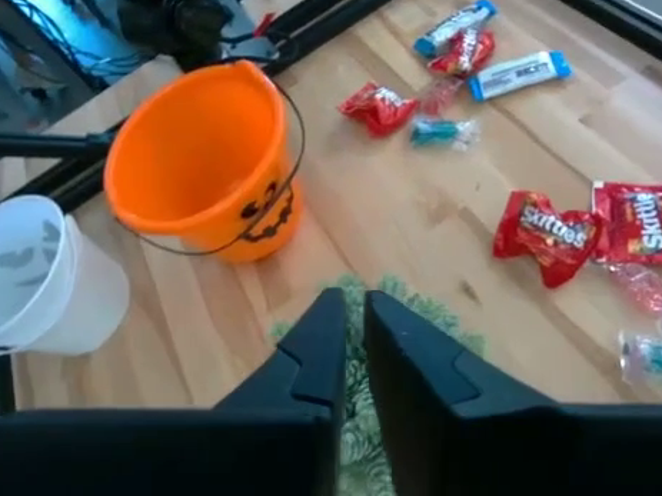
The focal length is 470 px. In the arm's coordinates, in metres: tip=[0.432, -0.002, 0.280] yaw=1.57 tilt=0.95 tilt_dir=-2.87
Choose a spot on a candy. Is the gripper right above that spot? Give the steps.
Candy: at (556, 237)
Going straight down, the gripper lands at: (473, 450)
Offset right in the image: about 0.088 m
Offset up in the image: about 0.145 m
Image right, in the arm's axes = (cos(yaw), sin(yaw)) = (cos(1.57), sin(1.57)) = (0.001, 1.000)
Image up, in the arm's axes = (-sin(yaw), cos(yaw)) = (-1.000, 0.001)
Move = offset right * image right + offset up * image up = 0.088 * (0.001, 1.000) + 0.145 * (-1.000, 0.001) = (-0.145, 0.088) m
Target = tip + move = (0.432, -0.002) + (-0.145, 0.088) = (0.287, 0.086) m
Length of the move = sqrt((-0.145)^2 + 0.088^2) = 0.170 m
Lined up (within 0.02 m)? 0.170 >= 0.02, so no
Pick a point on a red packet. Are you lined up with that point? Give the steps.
Red packet: at (375, 105)
Going straight down, the gripper lands at: (473, 450)
Offset right in the image: about -0.043 m
Offset up in the image: about 0.324 m
Image right, in the arm's axes = (cos(yaw), sin(yaw)) = (cos(1.57), sin(1.57)) = (0.001, 1.000)
Image up, in the arm's axes = (-sin(yaw), cos(yaw)) = (-1.000, 0.001)
Move = offset right * image right + offset up * image up = -0.043 * (0.001, 1.000) + 0.324 * (-1.000, 0.001) = (-0.324, -0.043) m
Target = tip + move = (0.432, -0.002) + (-0.324, -0.043) = (0.108, -0.045) m
Length of the move = sqrt((-0.324)^2 + (-0.043)^2) = 0.327 m
Lined up (within 0.02 m)? 0.327 >= 0.02, so no
